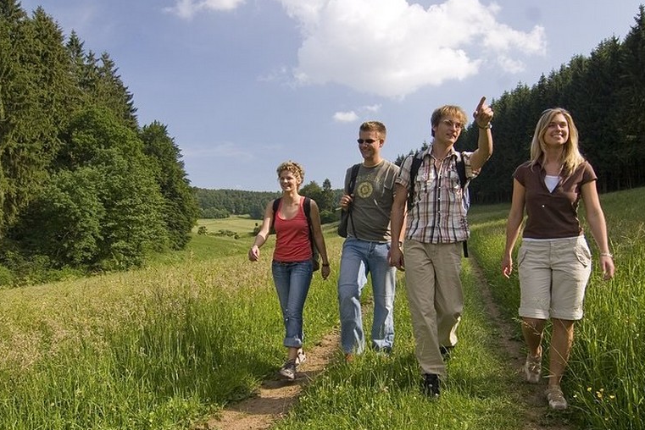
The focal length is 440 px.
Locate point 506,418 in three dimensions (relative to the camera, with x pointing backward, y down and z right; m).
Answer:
(-3.27, 1.56, 1.40)

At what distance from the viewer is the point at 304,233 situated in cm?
506

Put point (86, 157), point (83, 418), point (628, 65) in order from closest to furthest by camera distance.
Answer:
1. point (83, 418)
2. point (86, 157)
3. point (628, 65)

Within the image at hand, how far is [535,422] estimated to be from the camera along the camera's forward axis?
129 inches

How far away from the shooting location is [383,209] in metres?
4.80

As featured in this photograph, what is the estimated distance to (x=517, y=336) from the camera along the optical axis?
19.0 feet

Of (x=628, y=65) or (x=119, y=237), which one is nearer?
(x=119, y=237)

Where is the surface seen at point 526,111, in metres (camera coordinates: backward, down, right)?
(-68.16, -15.72, 31.21)

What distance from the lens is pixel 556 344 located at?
366 centimetres

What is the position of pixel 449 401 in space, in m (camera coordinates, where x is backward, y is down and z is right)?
(-3.42, 1.49, 1.01)

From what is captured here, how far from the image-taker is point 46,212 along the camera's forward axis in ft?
109

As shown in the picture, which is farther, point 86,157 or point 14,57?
point 86,157

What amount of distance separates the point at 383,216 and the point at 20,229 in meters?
35.4

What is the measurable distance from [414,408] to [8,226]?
3548cm

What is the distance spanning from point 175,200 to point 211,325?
4874cm

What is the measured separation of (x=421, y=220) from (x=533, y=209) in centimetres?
96

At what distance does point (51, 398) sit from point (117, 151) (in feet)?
127

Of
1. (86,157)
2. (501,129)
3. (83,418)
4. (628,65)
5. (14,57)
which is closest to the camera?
(83,418)

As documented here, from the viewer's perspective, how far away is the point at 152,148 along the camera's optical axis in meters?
52.0

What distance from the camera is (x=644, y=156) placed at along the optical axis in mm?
43384

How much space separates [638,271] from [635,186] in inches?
2141

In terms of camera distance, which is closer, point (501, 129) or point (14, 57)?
point (14, 57)

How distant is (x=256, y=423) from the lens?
365 cm
